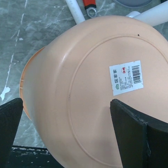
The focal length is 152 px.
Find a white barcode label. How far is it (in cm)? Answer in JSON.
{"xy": [126, 77], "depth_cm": 16.3}
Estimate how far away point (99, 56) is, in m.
0.145
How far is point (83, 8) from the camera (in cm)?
41.2
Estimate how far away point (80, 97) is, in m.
0.139
